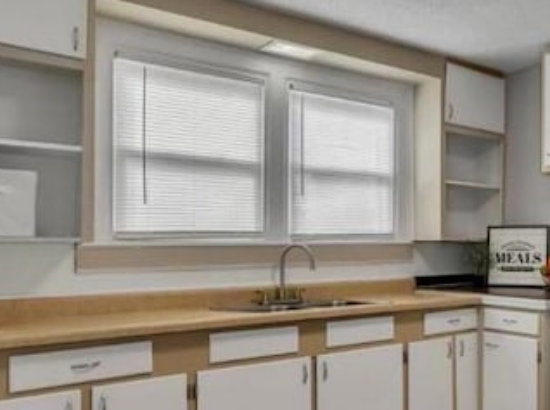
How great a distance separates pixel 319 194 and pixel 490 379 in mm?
1521

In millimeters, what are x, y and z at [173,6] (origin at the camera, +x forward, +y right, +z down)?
(2855, -467, -924)

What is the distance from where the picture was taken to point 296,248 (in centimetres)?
344

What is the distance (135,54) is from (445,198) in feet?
7.00

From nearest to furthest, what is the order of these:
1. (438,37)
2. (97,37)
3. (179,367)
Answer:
(179,367)
(97,37)
(438,37)

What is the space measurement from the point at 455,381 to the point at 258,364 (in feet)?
4.54

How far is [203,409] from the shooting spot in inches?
95.9

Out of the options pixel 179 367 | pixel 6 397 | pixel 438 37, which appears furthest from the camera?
pixel 438 37

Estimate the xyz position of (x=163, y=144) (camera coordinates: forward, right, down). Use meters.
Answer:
(3.07, -0.56, -0.30)

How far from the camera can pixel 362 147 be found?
12.6 feet

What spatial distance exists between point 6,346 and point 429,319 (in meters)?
2.18

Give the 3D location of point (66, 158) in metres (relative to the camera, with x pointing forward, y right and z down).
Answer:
(2.77, -0.95, -0.21)

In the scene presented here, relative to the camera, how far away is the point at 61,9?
254 cm

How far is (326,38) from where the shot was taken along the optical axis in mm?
3348

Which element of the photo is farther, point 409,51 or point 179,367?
point 409,51

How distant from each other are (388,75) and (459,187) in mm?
1032

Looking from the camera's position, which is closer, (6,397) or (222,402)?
(6,397)

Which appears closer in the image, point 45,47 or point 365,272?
point 45,47

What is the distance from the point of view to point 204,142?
3203 millimetres

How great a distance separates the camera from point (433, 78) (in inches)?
151

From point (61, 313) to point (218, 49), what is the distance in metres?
1.60

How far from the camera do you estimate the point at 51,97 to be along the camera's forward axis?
2757 mm

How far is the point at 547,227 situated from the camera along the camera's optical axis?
3.95 metres
